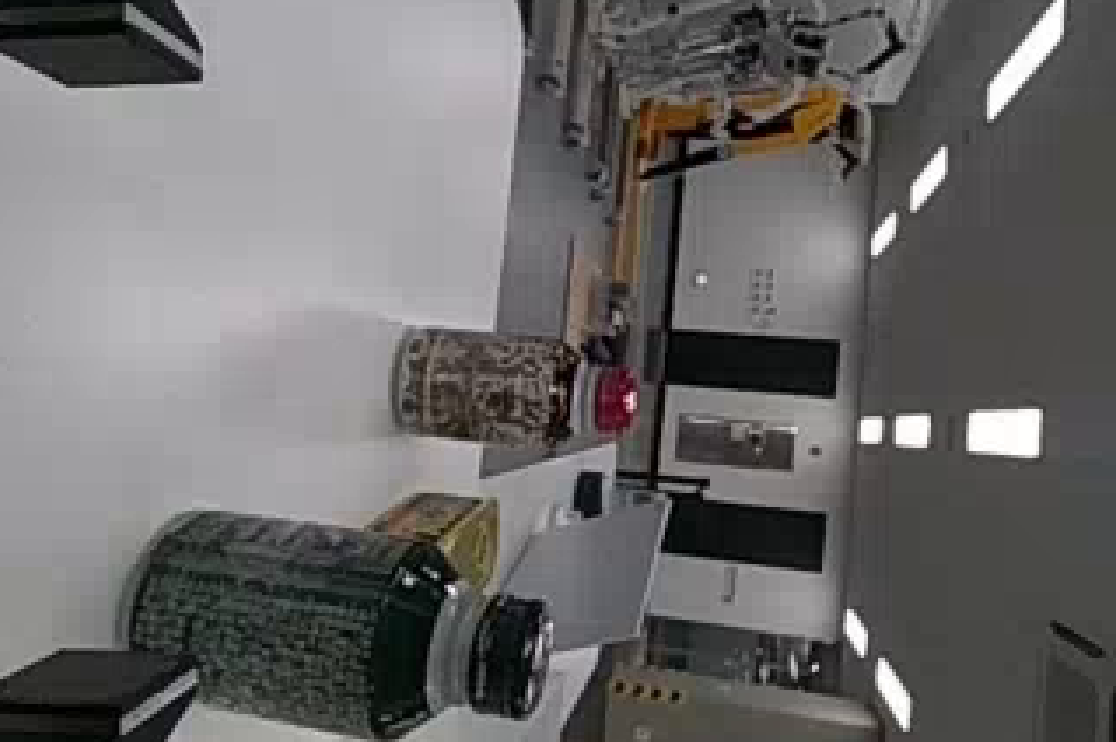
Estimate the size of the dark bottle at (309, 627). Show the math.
Actual span ≈ 13.8 cm
Opposite edges: (130, 603), (546, 659)
Apparent span = √((546 − 130)² + (659 − 603)²) = 420 px
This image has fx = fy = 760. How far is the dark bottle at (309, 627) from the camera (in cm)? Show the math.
Distance from the camera = focal length × actual span / apparent span = 760 × 13.8 / 420 = 25.0 cm
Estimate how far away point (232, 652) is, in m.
0.233
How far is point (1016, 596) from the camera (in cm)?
445.6
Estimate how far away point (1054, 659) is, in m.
3.774
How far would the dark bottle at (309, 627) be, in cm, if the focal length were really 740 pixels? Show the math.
Distance from the camera = focal length × actual span / apparent span = 740 × 13.8 / 420 = 24.3 cm
